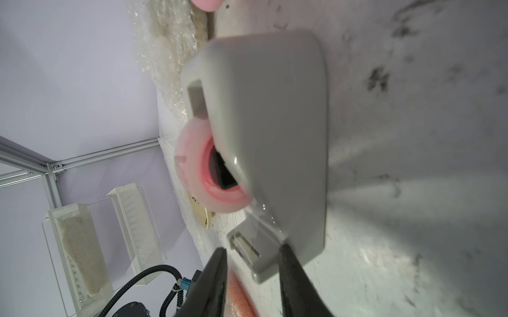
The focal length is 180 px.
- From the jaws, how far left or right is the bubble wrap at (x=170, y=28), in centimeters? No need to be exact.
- Just about 7 centimeters left.
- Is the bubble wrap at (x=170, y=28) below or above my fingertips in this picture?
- The bubble wrap at (x=170, y=28) appears above the fingertips in the picture.
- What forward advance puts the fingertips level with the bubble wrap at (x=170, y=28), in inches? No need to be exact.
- The bubble wrap at (x=170, y=28): 4 inches.
